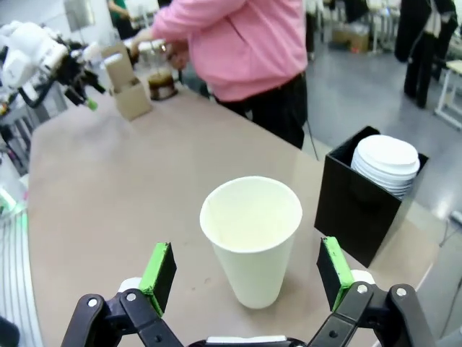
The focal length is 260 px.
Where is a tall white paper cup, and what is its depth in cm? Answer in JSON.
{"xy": [250, 216], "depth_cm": 28.2}
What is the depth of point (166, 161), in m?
0.573
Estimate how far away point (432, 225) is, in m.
1.232
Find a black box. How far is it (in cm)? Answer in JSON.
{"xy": [358, 212], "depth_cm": 30.2}
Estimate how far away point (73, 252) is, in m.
0.410
